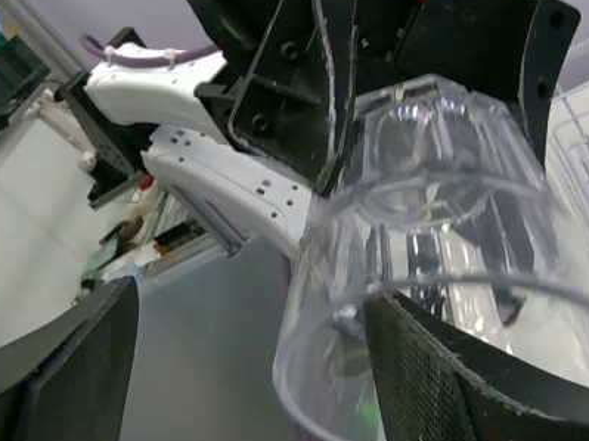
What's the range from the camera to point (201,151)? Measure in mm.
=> 558 mm
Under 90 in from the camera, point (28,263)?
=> Nope
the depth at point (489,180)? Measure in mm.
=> 149 mm
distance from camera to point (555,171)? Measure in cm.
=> 63.2 cm
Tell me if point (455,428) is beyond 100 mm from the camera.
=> Nope
